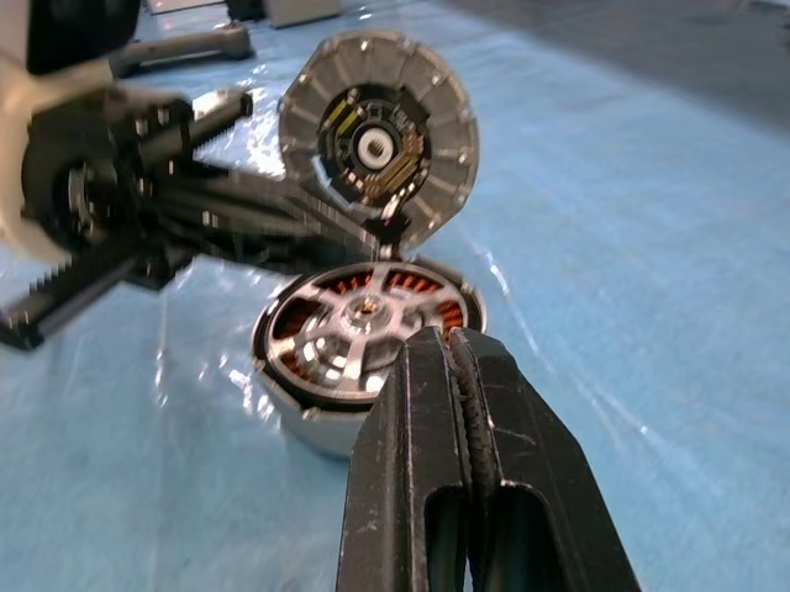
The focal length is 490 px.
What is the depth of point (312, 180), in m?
0.217
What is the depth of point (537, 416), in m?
0.070
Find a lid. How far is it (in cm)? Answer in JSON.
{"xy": [379, 128], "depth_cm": 20.1}
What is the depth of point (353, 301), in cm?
19.3
